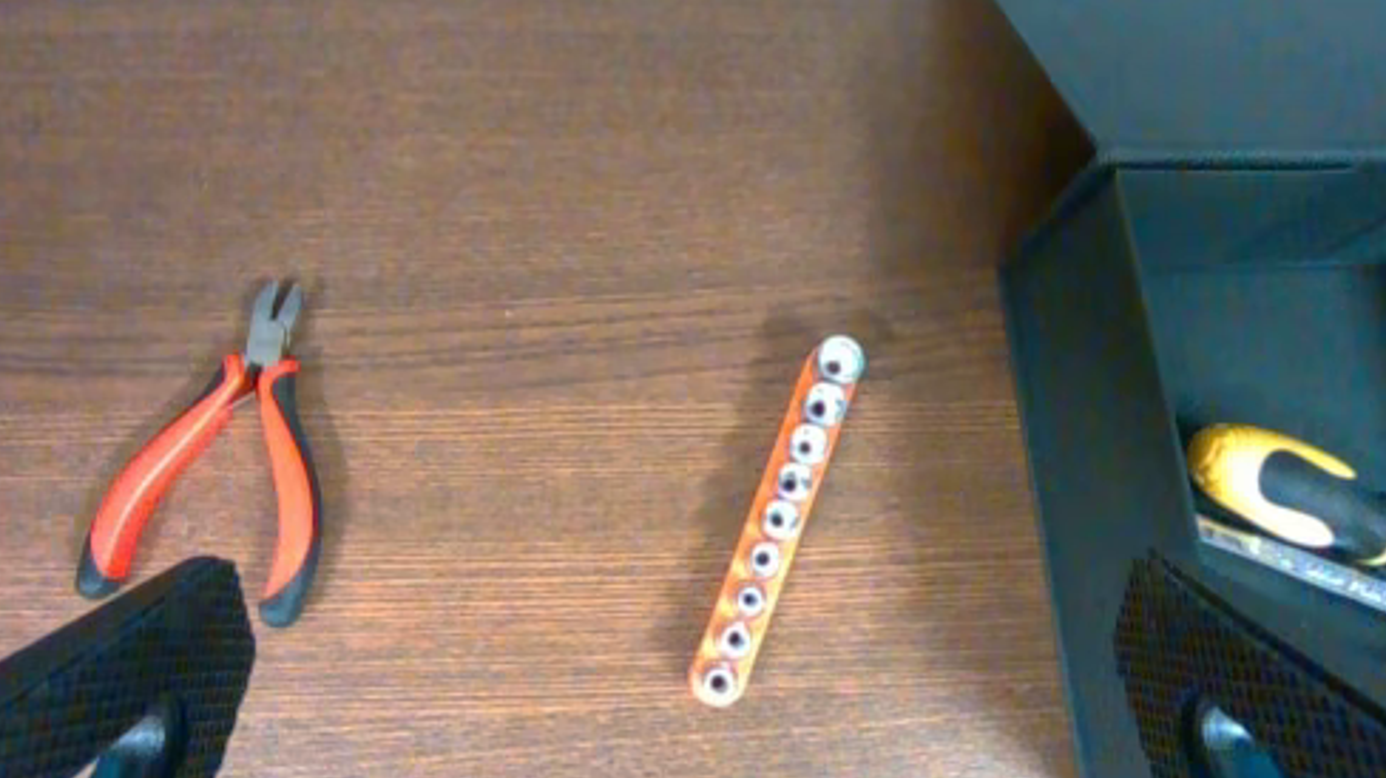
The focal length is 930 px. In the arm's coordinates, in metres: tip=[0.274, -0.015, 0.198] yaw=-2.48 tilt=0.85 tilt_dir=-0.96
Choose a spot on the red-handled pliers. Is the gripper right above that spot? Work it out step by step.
Red-handled pliers: pixel (262, 373)
Going straight down, the gripper lands at: (647, 637)
Error right in the picture: about -0.126 m
Error up in the picture: about 0.078 m
Picture right, in the arm's axes = (cos(yaw), sin(yaw)) = (cos(-2.48), sin(-2.48)) = (-0.789, -0.614)
Picture up, in the arm's axes = (-sin(yaw), cos(yaw)) = (0.614, -0.789)
Move = error right * picture right + error up * picture up = -0.126 * (-0.789, -0.614) + 0.078 * (0.614, -0.789) = (0.147, 0.016) m
Target = tip + move = (0.274, -0.015) + (0.147, 0.016) = (0.421, 0.001) m
Distance to move = sqrt(0.147^2 + 0.016^2) = 0.148 m
Lined up (within 0.02 m)? 0.148 >= 0.02, so no
